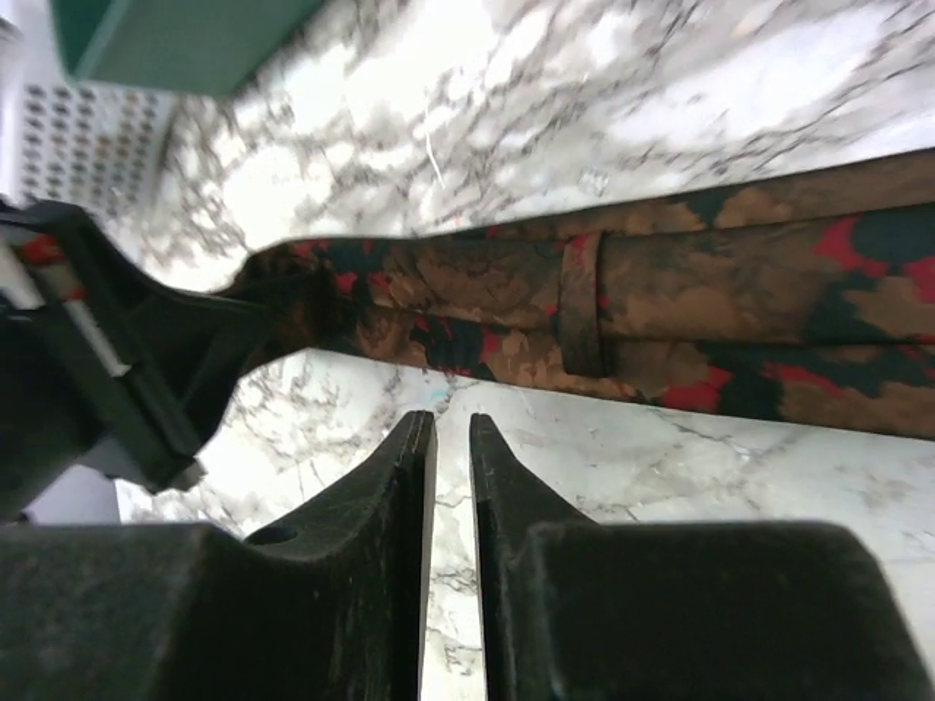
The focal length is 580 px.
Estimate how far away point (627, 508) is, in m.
0.20
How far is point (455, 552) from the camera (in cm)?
26.5
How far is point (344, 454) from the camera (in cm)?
31.7
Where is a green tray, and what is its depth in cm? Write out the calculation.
Position in the image: (199, 47)
Edges: (59, 48), (276, 48)
Size in pixels = 276 - 59 = 217 px
Real size: about 11.6 cm
Distance from the camera = focal length * real size / size in pixels = 580 * 11.6 / 217 = 31.0 cm
